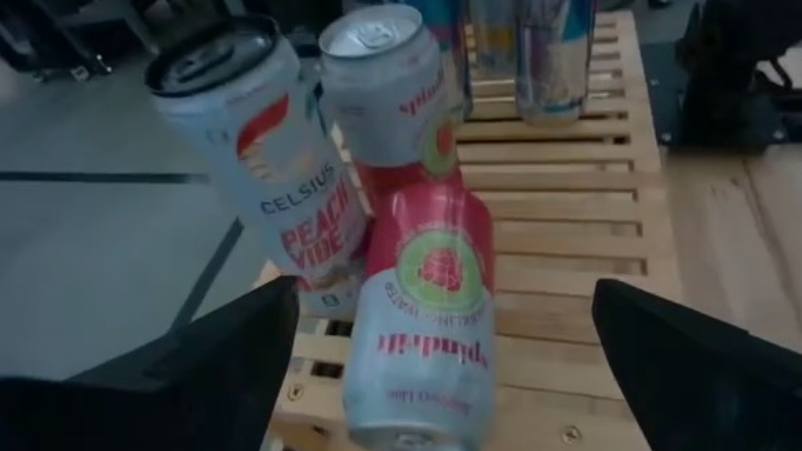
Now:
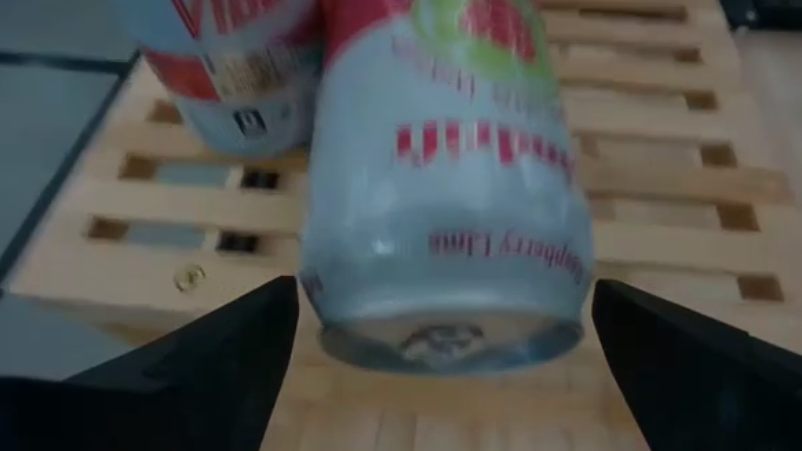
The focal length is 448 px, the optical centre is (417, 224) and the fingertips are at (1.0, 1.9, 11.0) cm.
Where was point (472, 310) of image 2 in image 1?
[416, 427]
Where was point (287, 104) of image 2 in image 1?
[350, 289]
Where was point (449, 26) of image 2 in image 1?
[413, 277]
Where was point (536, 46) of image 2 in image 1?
[466, 279]
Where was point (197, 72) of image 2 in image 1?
[302, 280]
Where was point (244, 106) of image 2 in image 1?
[326, 294]
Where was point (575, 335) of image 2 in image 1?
[475, 448]
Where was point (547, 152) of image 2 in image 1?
[451, 349]
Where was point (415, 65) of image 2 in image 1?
[392, 300]
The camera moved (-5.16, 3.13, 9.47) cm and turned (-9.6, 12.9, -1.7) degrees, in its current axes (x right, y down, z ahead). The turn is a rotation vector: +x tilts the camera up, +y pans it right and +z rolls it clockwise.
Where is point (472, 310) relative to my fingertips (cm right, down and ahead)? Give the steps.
In image 1: (416, 427)
Lens distortion: small
With the camera's turn undone = (416, 427) rotated by (9.6, -12.9, 1.7) degrees = (311, 344)
Parallax in x = 311 - 472 = -161 px
Pixels from centre = 311 - 417 = -106 px
Depth = (focal length * move right - pixels from centre * move ahead) / parallax = (448 * (-5.16) - (-106) * 9.47) / (-161) = (-2311.68 - (-1003.82)) / (-161) = -1307.86 / (-161) = 8.1 cm
Right of the camera = (x - centre x) * depth / focal length = (472 - 417) * 8.1 / 448 = 1.0 cm
Down from the camera = (y - centre y) * depth / focal length = (310 - 224) * 8.1 / 448 = 1.6 cm
From the fingertips = (right, down, depth) - fingertips = (1.0, 1.6, 8.1) - (1.0, 1.9, 11.0) = (0.0, -0.3, -2.9) cm
Between the fingers? maybe
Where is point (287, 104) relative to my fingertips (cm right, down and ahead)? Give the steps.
In image 1: (350, 289)
Lens distortion: small
With the camera's turn undone = (350, 289) rotated by (9.6, -12.9, 1.7) degrees = (242, 211)
Parallax in y = 211 - 104 = 107 px
Pixels from centre = 211 - 224 = -13 px
Depth = (focal length * move down - pixels from centre * move ahead) / parallax = (448 * 3.13 - (-13) * 9.47) / 107 = (1402.24 - (-123.11)) / 107 = 1525.35 / 107 = 14.3 cm
Right of the camera = (x - centre x) * depth / focal length = (287 - 417) * 14.3 / 448 = -4.1 cm
Down from the camera = (y - centre y) * depth / focal length = (104 - 224) * 14.3 / 448 = -3.8 cm
From the fingertips = (right, down, depth) - fingertips = (-4.1, -3.8, 14.3) - (1.0, 1.9, 11.0) = (-5.1, -5.7, 3.3) cm
Between the fingers? no
